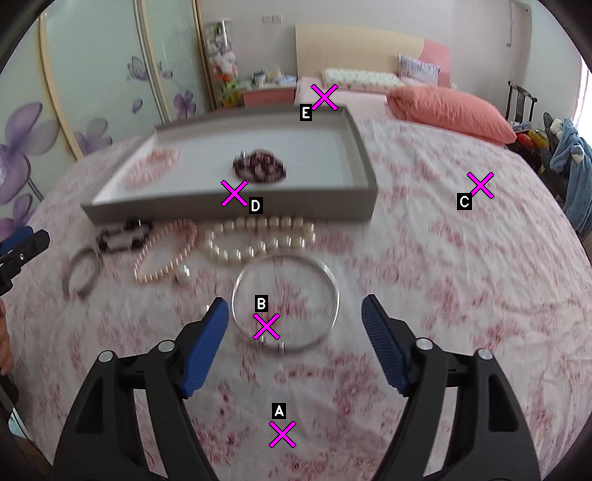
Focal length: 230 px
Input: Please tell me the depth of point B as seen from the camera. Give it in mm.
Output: 131 mm.
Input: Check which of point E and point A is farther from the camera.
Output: Point E.
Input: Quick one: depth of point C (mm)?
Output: 212 mm.
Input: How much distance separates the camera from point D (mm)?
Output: 162 mm.
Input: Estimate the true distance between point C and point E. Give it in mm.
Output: 1389 mm.
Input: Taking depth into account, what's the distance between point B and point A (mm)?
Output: 67 mm.
